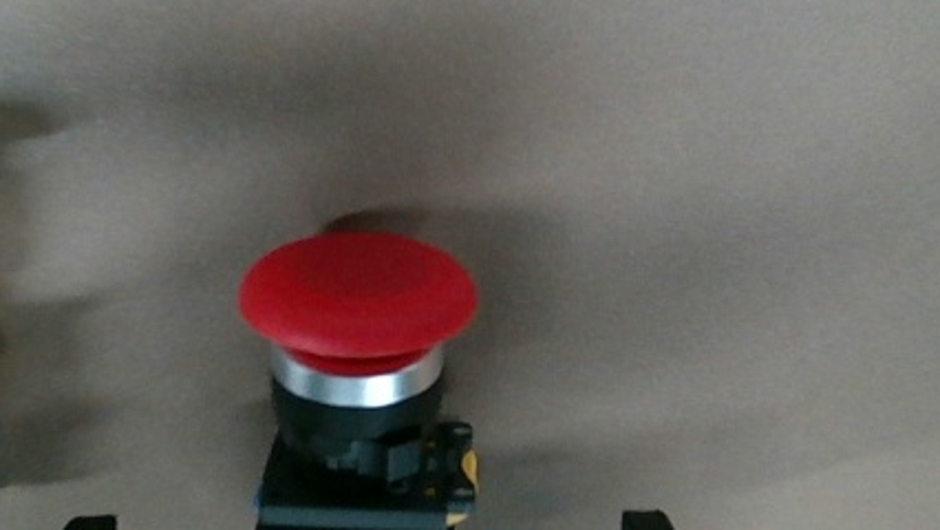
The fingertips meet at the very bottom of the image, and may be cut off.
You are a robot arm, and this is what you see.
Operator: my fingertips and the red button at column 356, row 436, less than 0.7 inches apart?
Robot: Nope.
